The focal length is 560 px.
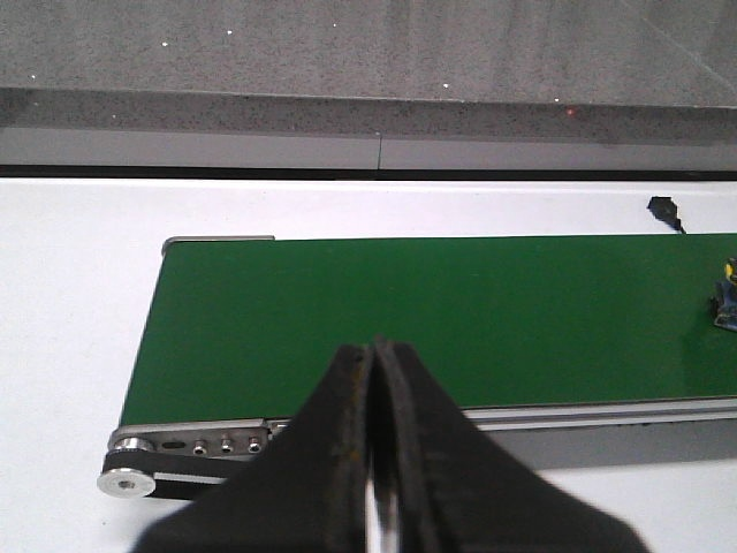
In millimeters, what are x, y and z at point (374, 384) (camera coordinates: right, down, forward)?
(1, 26, 112)

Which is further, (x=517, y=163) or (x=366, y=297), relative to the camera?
(x=517, y=163)

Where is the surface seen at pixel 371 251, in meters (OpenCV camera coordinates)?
(0.001, 0.001, 0.417)

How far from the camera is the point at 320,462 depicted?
7.1cm

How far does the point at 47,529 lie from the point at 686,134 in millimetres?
647

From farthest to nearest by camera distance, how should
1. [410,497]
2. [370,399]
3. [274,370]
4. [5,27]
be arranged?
[5,27], [274,370], [370,399], [410,497]

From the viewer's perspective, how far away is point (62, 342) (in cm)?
42.1

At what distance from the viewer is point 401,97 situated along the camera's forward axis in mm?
549

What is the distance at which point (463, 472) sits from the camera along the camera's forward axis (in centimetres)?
6.9

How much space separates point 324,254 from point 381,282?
5.0cm

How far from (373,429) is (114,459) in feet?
0.733

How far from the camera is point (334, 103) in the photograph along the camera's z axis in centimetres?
54.5

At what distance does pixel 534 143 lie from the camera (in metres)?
0.603

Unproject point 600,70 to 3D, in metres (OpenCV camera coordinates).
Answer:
(0.256, -0.200, 0.631)

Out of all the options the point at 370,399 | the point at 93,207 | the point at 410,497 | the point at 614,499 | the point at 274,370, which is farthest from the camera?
the point at 93,207

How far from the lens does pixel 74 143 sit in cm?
56.2

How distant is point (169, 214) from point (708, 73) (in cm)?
60.9

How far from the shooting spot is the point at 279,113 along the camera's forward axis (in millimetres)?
549

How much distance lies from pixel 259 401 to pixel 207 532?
27.0 centimetres

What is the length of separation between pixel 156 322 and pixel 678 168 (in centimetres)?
57.7

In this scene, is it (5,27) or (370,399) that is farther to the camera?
(5,27)

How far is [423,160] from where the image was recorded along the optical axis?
606mm

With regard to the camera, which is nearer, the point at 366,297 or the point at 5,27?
the point at 366,297
